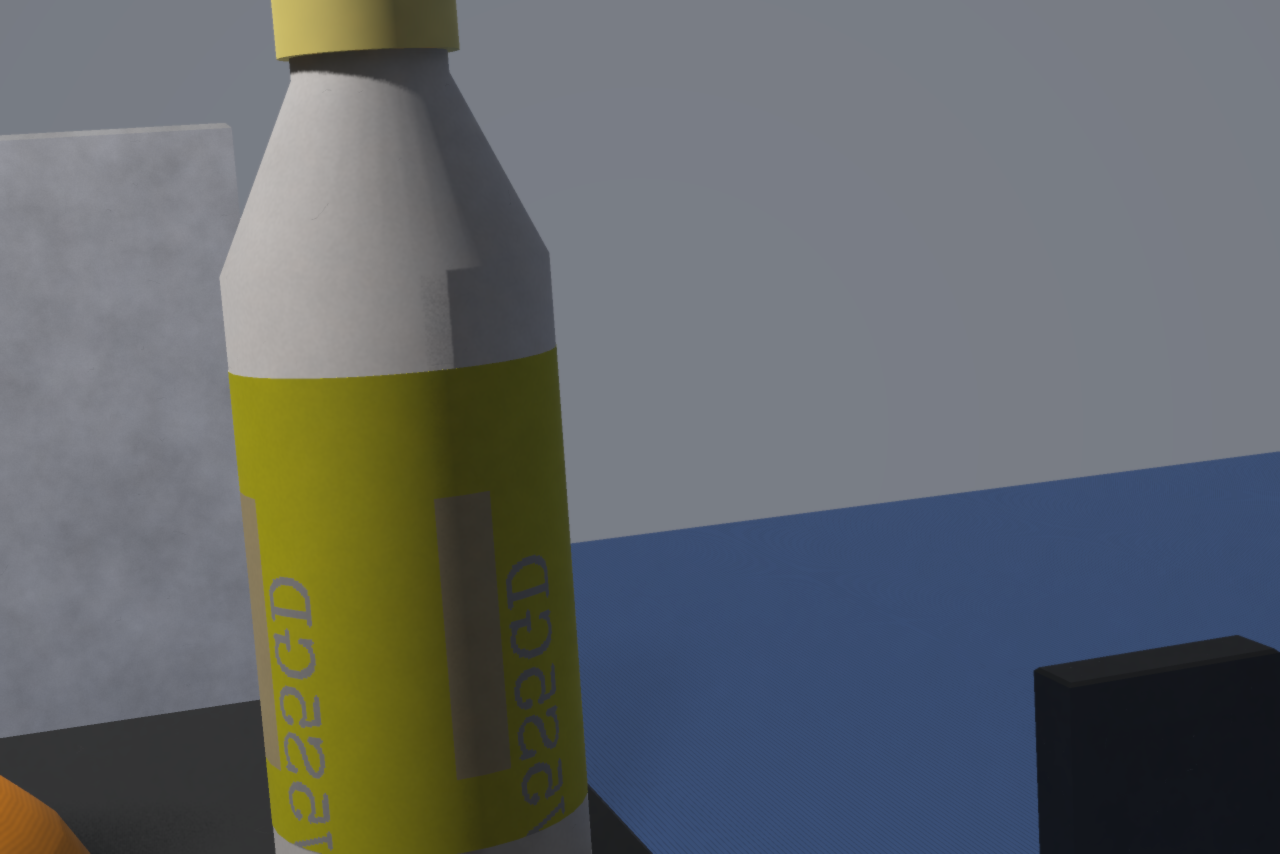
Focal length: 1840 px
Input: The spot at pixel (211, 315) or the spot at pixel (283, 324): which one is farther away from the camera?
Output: The spot at pixel (211, 315).
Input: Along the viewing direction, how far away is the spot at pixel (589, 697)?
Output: 352 cm.
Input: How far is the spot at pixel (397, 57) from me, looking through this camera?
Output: 29 cm.
